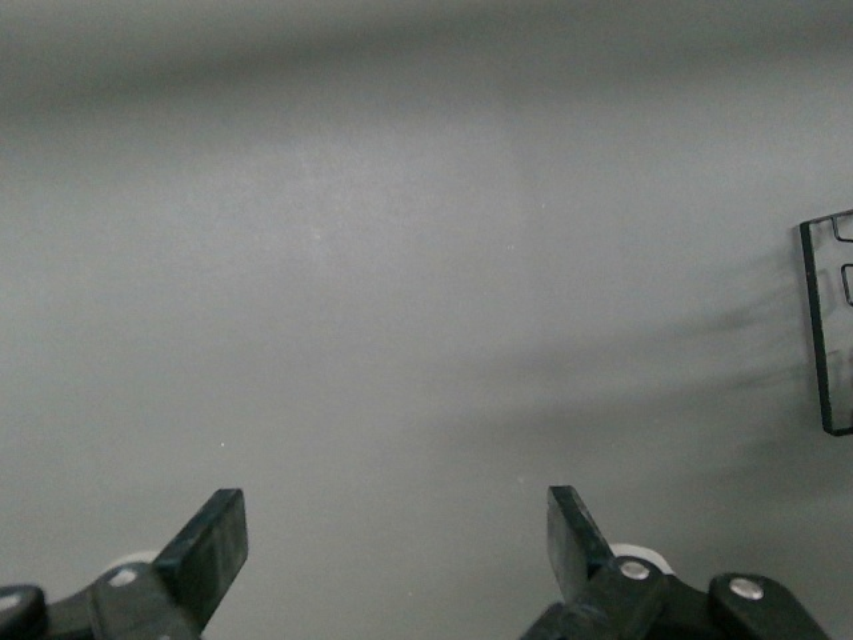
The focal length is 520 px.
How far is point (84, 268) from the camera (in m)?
0.548
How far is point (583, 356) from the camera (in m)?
0.544
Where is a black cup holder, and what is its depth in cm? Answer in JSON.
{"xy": [832, 327], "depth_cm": 53.1}
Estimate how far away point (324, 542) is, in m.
0.581
